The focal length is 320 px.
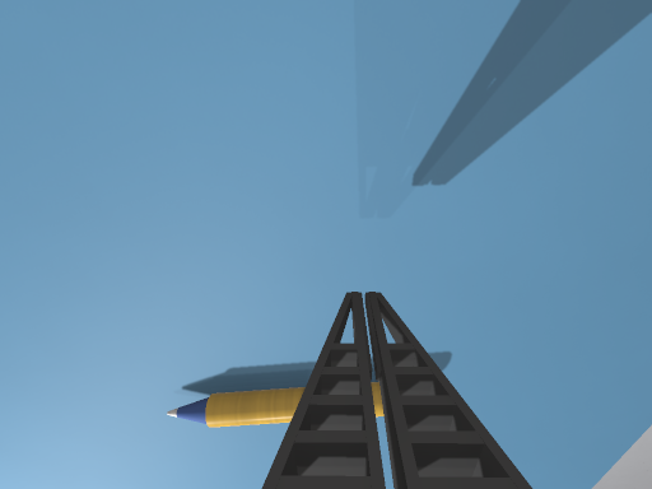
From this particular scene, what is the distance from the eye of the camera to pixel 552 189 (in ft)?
0.370

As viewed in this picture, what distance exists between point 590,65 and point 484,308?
0.093 meters

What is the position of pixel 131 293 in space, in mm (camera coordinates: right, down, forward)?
(-83, 21, 135)

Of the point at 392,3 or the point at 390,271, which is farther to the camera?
the point at 390,271

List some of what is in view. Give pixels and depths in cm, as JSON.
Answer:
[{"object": "marker", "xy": [252, 406], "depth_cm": 15.2}]

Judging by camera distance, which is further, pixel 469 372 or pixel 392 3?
pixel 469 372

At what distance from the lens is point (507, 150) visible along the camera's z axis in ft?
0.350

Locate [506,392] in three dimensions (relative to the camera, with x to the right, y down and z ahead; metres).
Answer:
(0.093, 0.077, 0.164)

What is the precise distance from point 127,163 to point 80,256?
4.8 cm

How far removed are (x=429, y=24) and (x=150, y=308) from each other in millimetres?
148

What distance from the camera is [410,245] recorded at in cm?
12.4

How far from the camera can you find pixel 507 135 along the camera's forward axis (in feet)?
0.342

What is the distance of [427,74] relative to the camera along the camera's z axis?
0.315 ft

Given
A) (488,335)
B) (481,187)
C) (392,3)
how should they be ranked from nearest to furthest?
1. (392,3)
2. (481,187)
3. (488,335)

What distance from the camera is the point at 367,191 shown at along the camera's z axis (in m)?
0.114

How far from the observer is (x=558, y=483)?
0.205 m

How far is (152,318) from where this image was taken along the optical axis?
5.59 inches

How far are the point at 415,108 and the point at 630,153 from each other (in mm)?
75
